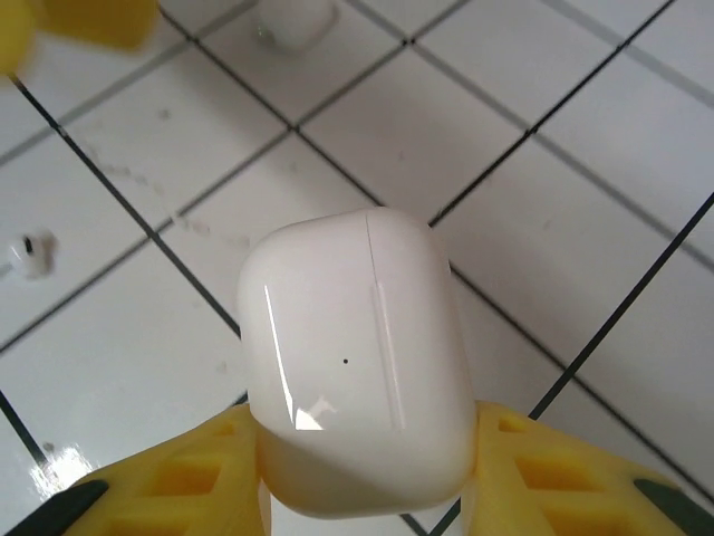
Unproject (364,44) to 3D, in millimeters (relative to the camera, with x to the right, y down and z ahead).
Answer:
(5, -149, 285)

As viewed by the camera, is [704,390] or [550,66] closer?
[704,390]

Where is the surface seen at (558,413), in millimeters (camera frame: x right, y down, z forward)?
(94, 65, 203)

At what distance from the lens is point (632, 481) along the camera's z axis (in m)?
0.062

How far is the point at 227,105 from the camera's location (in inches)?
10.48

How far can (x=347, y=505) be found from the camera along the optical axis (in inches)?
3.07

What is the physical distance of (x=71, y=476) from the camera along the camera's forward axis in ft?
0.629

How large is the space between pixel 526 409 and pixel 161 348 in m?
0.175

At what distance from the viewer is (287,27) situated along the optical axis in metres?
0.289

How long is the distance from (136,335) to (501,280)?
0.184 m

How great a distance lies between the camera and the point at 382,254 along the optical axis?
0.083 meters

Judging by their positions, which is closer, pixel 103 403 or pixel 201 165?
pixel 103 403

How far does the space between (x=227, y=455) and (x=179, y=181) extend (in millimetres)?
208

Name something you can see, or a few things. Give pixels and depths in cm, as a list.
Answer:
- white charging case [355, 357]: 7.9 cm

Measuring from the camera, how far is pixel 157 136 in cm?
25.7

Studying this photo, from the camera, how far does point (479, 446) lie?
0.074 meters

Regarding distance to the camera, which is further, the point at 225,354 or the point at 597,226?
the point at 597,226

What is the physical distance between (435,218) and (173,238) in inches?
5.55
